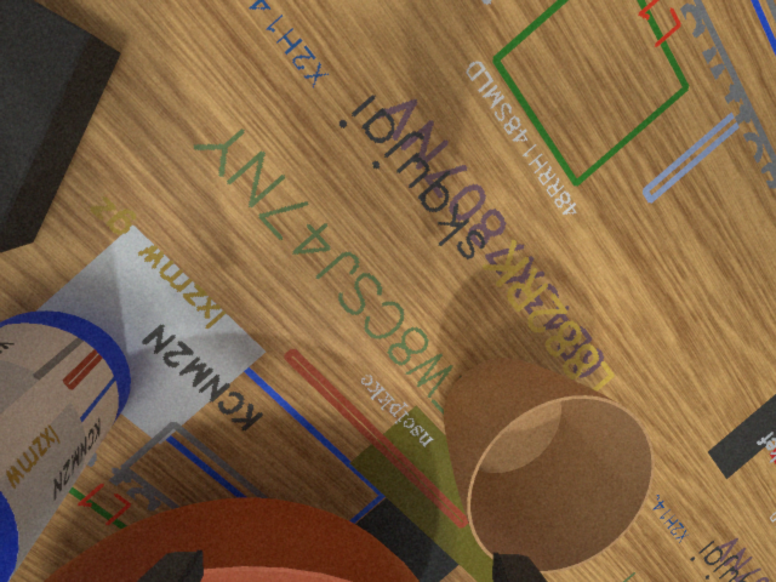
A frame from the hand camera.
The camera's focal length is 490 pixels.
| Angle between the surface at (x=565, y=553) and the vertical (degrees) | 5 |
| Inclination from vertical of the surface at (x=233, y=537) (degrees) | 5 |
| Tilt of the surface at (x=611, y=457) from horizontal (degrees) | 82 |
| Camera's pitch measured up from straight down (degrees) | 18 |
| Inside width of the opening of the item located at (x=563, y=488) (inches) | 2.7 |
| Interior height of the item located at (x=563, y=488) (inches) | 1.9 |
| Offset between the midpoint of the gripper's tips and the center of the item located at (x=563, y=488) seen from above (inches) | 3.2 |
